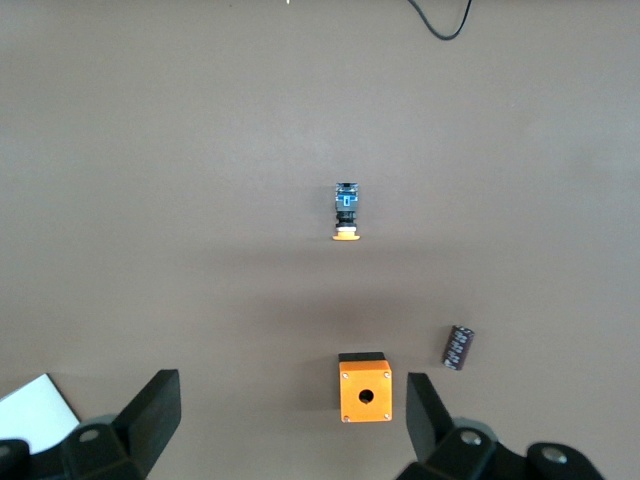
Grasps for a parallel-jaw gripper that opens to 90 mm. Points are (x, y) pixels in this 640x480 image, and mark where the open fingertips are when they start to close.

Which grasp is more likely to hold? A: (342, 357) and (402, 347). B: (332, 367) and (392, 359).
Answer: B

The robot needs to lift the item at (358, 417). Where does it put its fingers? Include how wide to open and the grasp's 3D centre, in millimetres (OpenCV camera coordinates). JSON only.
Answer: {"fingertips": [[333, 386], [393, 384]], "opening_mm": 90, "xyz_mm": [61, 215, 576]}

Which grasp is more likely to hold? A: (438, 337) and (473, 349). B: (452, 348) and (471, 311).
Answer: A

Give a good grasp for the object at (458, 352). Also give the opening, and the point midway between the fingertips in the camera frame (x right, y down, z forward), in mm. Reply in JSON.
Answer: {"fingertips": [[450, 371], [464, 318]], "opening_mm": 87, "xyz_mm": [208, 161, 596]}

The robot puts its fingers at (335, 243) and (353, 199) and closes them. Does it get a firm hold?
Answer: No

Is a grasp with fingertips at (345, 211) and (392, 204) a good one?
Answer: No

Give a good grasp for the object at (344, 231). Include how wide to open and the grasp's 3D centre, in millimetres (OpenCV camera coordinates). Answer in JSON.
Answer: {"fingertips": [[329, 211], [360, 211]], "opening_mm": 45, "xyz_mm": [33, -44, 568]}

